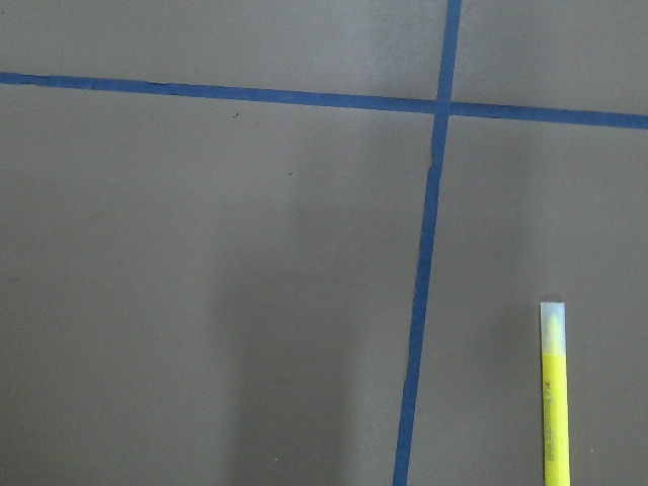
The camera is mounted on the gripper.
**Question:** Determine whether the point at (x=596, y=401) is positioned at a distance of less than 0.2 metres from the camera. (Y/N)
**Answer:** N

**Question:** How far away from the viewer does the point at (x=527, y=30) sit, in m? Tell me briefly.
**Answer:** Maybe 0.346 metres.

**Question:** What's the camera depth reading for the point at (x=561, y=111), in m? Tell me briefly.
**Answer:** 0.340 metres from the camera.

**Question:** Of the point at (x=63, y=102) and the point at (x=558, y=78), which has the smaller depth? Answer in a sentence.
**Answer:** It looks like the point at (x=558, y=78) is nearer.

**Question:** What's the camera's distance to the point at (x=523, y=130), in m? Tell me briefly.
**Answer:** Around 0.343 metres.

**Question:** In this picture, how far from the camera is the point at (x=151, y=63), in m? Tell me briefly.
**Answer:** Close to 0.385 metres.

